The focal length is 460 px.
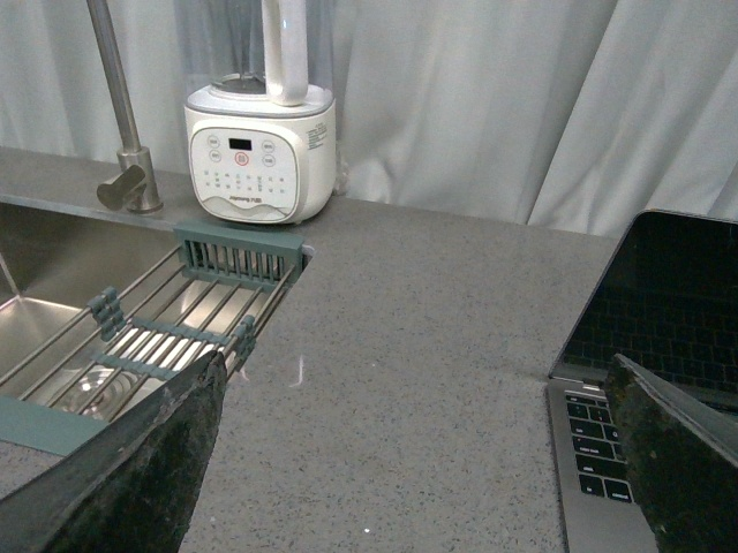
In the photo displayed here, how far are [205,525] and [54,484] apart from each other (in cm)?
29.7

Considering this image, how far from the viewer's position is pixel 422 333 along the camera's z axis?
0.503m

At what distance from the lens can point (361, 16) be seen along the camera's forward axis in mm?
651

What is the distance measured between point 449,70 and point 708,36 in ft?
1.044

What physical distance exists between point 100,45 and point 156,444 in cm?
67.8

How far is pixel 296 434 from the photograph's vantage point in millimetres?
382

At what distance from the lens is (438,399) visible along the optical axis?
0.423 m

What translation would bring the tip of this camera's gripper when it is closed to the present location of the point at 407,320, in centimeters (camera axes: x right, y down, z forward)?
(3.3, 2.4, 41.8)

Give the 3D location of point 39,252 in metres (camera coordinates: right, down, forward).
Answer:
(-0.562, -0.052, 0.779)

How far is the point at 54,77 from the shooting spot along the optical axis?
0.785m

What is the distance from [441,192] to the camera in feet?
2.453

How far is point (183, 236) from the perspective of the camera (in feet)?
2.203

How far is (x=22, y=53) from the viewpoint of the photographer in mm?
773

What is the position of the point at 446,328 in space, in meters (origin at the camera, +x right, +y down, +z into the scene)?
(0.087, 0.050, 0.511)

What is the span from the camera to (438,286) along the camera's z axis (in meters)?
0.583

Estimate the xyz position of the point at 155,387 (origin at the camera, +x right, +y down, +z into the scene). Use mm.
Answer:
(-243, 119, 521)

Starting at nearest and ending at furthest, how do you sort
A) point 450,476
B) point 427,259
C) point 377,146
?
point 450,476, point 427,259, point 377,146

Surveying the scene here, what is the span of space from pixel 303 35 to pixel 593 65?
375 millimetres

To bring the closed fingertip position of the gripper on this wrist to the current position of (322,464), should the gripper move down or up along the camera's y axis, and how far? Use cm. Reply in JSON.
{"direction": "down", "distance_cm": 12.4}

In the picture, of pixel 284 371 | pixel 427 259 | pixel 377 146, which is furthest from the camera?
pixel 377 146

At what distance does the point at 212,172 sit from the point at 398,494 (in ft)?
1.533

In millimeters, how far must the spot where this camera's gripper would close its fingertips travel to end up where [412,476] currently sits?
287

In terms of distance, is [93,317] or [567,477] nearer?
[567,477]

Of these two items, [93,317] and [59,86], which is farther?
[59,86]

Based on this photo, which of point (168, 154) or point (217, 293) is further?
point (168, 154)

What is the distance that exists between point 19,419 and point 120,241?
1.317 feet

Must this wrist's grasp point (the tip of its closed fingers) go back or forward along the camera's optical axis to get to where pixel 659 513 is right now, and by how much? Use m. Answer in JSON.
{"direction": "back", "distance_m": 0.019}
